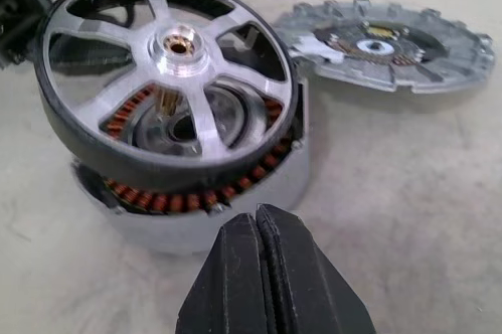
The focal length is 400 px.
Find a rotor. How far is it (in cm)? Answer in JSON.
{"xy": [165, 79], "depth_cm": 12.2}
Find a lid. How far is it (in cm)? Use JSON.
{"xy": [386, 46], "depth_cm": 17.1}
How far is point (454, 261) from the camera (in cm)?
12.2
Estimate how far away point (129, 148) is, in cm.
11.4
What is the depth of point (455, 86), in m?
0.145
